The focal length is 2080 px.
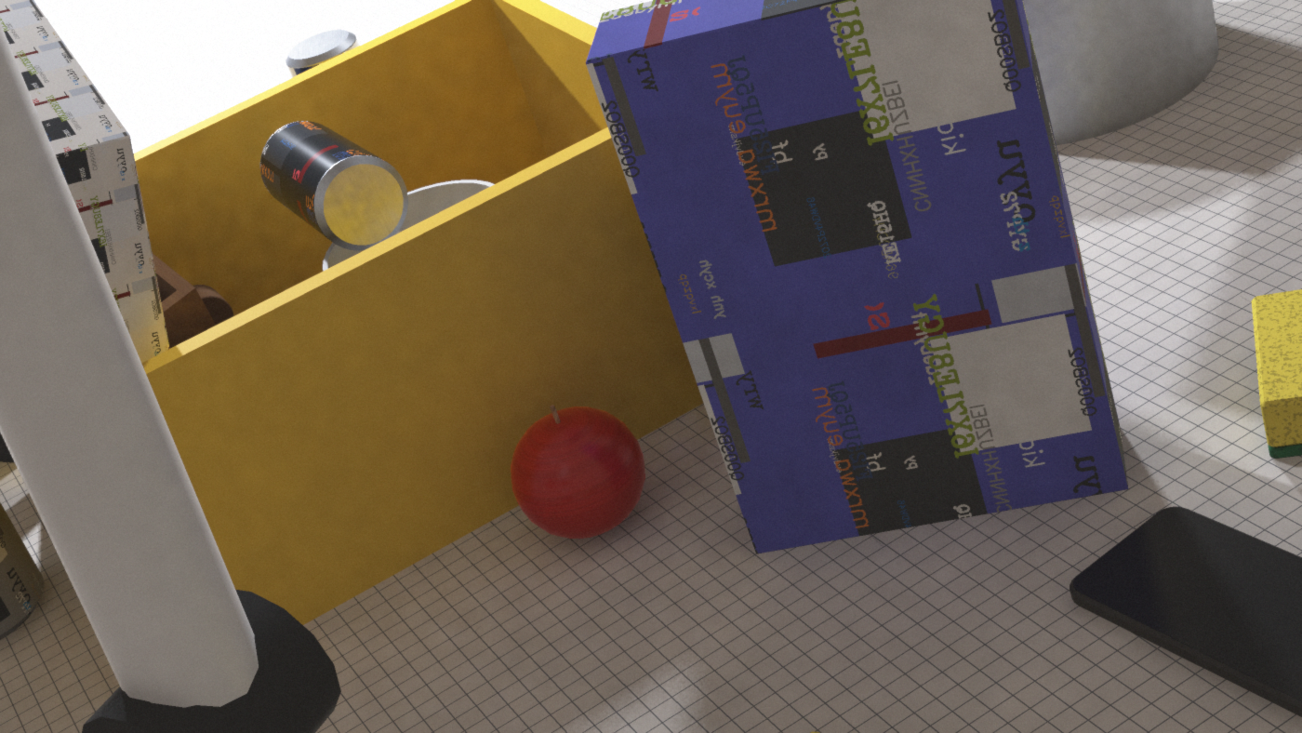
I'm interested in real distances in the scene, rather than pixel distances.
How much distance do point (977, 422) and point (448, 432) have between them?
288 millimetres

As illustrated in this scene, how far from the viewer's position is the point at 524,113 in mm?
1369

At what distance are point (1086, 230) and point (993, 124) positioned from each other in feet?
1.068

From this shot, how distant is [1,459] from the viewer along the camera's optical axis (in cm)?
136.0

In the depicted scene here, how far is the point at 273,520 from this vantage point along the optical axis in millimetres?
1066

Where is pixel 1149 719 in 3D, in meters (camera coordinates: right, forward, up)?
(0.204, 0.850, -0.145)

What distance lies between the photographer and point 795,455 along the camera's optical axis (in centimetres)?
99.1

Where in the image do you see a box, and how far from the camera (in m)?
(864, 256), 0.928 m

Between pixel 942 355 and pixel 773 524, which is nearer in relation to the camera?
pixel 942 355

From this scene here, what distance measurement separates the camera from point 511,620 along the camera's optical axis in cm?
104.2

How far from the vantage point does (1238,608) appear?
877mm

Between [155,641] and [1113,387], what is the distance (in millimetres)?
535

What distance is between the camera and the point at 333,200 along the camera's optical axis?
3.686 ft

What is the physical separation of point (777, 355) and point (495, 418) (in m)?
0.203

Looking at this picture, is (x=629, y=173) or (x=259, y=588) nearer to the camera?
(x=629, y=173)

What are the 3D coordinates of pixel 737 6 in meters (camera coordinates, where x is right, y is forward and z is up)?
(0.037, 0.892, 0.155)

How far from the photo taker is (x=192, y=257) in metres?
1.301

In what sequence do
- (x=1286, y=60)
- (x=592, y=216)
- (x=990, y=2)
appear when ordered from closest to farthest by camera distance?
1. (x=990, y=2)
2. (x=592, y=216)
3. (x=1286, y=60)
